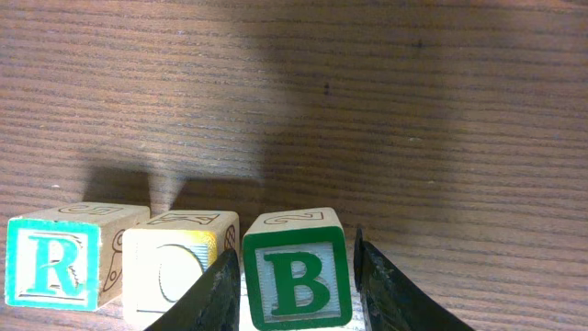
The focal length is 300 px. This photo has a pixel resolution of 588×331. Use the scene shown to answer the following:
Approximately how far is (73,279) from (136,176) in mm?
42

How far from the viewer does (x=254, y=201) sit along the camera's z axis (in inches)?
4.63

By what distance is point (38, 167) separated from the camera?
0.122 m

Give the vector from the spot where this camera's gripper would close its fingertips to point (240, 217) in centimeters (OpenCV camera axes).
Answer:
(-2.0, -1.4, 2.3)

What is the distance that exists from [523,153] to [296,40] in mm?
96

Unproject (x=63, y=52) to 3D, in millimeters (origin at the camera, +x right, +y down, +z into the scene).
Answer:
(-93, -45, 120)

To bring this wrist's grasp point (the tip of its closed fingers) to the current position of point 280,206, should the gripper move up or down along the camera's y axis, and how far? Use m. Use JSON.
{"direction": "up", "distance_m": 0.018}

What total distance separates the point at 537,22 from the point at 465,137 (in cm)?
5.0

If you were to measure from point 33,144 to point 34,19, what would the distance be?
0.051m

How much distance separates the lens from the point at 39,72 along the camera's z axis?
12.1cm

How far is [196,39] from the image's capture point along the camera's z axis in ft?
0.384

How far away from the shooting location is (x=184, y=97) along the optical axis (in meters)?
0.118

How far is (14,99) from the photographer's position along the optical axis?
122mm

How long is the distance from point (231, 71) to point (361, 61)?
0.051 meters

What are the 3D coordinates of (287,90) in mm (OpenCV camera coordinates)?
(-2, -28, 116)

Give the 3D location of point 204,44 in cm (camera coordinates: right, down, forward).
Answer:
(-3.4, -4.7, 11.7)

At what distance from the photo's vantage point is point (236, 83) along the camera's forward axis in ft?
0.383

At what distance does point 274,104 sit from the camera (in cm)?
11.6

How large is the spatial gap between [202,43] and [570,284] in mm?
168

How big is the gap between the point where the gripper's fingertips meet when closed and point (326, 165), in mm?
43

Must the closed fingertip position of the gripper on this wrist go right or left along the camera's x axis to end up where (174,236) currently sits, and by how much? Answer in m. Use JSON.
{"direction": "left", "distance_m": 0.035}

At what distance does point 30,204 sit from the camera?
0.403 ft
